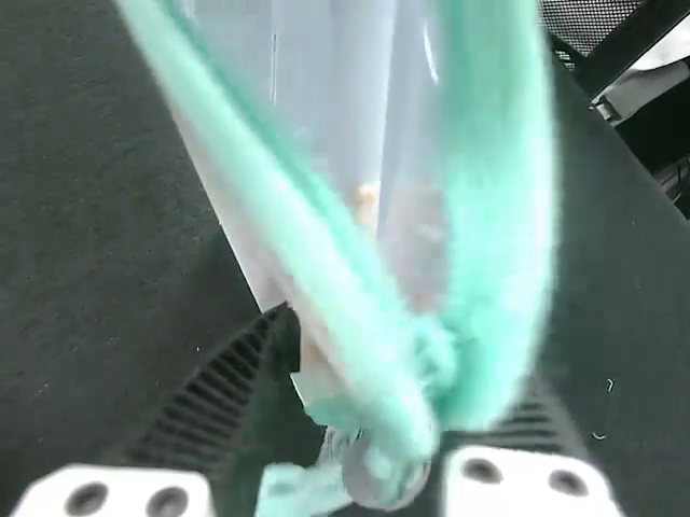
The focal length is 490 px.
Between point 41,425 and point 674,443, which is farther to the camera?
point 674,443

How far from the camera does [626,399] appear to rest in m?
0.30

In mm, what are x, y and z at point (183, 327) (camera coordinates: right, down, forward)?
(-75, 37, 236)

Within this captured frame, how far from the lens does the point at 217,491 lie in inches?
3.08

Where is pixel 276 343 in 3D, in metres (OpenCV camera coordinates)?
(-0.015, 0.022, 0.118)

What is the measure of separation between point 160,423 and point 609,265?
33.3 centimetres

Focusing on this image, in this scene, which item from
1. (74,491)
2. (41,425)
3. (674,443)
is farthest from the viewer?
(674,443)

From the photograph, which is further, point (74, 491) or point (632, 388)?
point (632, 388)

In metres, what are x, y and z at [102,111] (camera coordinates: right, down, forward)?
(-0.125, -0.074, 0.260)

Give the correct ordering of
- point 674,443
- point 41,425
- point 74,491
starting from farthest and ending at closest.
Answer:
point 674,443
point 41,425
point 74,491

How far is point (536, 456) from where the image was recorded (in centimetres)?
7.9

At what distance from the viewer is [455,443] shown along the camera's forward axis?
8.5 centimetres

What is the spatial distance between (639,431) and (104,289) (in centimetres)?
31.4

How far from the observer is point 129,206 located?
0.25 metres

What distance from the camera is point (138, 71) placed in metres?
0.28

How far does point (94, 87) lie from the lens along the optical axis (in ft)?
0.87

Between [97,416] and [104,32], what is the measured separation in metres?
0.21

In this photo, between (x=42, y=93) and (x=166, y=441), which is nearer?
(x=166, y=441)

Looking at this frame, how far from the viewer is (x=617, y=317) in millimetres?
325

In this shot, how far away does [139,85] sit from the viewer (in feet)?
0.90

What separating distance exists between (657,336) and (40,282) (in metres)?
0.37

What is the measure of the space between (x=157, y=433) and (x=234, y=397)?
0.054 ft
